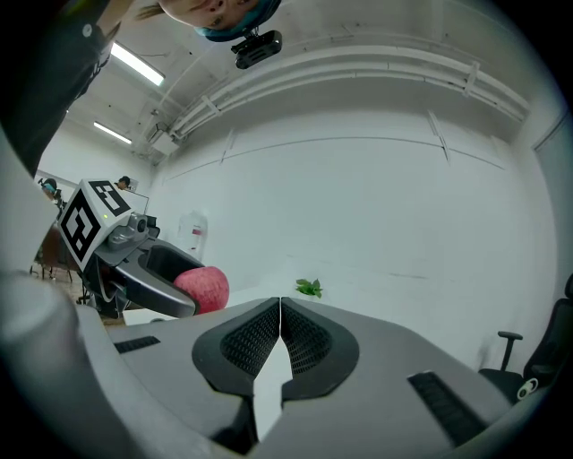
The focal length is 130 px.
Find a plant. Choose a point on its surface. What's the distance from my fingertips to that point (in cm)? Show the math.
Where the fingertips would meet: at (277, 292), depth ≈ 10.7 cm
Plant: at (313, 289), depth ≈ 80.5 cm
Forward = object depth − fingertip depth = 80.5 − 10.7 = 69.8 cm
Right of the fingertips ≈ 18.3 cm
Down from the fingertips ≈ 32.8 cm
Straight-line distance = √(forward² + right² + down²) = √(69.8² + 18.3² + 32.8²) = 79.3 cm
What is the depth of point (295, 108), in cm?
131.1
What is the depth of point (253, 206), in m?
1.24
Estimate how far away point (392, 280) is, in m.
0.71
